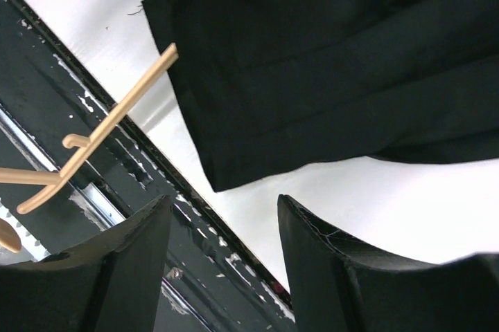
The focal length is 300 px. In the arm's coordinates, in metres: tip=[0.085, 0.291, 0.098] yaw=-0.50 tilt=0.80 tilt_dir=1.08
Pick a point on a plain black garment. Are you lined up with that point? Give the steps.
Plain black garment: pixel (317, 81)
Going straight down, the gripper lands at: (225, 179)
Gap right in the image ~ 0.065 m
Gap up in the image ~ 0.072 m
Image right, in the arm's axes = (cos(yaw), sin(yaw)) = (cos(-0.50), sin(-0.50)) = (0.878, -0.479)
Image up, in the arm's axes = (-sin(yaw), cos(yaw)) = (0.479, 0.878)
Move = gap right * image right + gap up * image up = 0.065 * (0.878, -0.479) + 0.072 * (0.479, 0.878) = (0.092, 0.032) m
New position = tip + move = (0.085, 0.291) + (0.092, 0.032) = (0.177, 0.323) m
Length of the move = sqrt(0.092**2 + 0.032**2) = 0.097 m
Lined up (within 0.02 m)? 0.097 >= 0.02, so no
